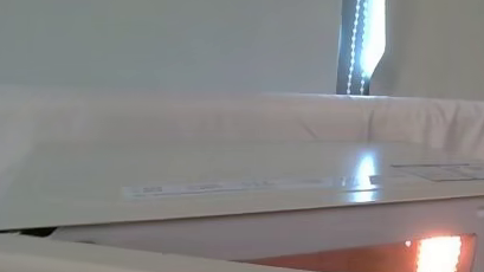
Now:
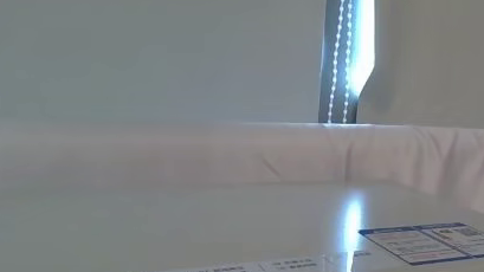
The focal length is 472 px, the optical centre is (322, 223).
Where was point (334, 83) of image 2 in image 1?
[352, 64]
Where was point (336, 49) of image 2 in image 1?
[354, 34]
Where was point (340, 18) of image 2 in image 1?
[357, 7]
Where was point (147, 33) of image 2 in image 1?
[190, 20]
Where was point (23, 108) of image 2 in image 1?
[86, 86]
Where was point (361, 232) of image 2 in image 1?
[394, 167]
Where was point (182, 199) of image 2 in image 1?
[248, 149]
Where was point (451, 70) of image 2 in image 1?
[452, 52]
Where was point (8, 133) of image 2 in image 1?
[107, 99]
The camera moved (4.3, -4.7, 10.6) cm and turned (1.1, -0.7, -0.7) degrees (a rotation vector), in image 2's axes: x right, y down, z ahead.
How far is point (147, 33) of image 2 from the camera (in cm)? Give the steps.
Match in image 1: (190, 20)
Lens distortion: small
Without the rotation = (190, 20) rotated by (-1.1, 0.7, 0.7) degrees = (200, 30)
Parallax in x = 200 - 147 = 53 px
Pixels from centre = 200 - 322 = -122 px
Depth = (focal length · move right - pixels from centre · move ahead) / parallax = (472 · 4.3 - (-122) · 10.6) / 53 = (2029.6 - (-1293.2)) / 53 = 3322.8 / 53 = 62.7 cm
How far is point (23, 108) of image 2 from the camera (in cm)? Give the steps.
Match in image 1: (86, 86)
Lens distortion: small
Without the rotation = (86, 86) rotated by (-1.1, 0.7, 0.7) degrees = (96, 94)
Parallax in x = 96 - 23 = 73 px
Pixels from centre = 96 - 322 = -226 px
Depth = (focal length · move right - pixels from centre · move ahead) / parallax = (472 · 4.3 - (-226) · 10.6) / 73 = (2029.6 - (-2395.6)) / 73 = 4425.2 / 73 = 60.6 cm
